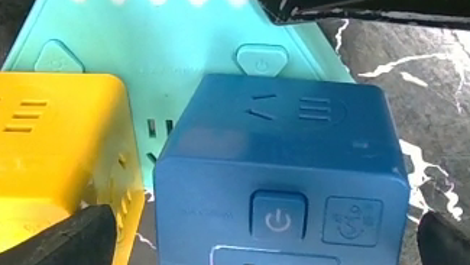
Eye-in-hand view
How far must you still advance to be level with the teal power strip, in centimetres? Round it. 6
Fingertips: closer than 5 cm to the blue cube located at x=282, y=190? yep
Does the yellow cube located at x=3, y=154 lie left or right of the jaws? left
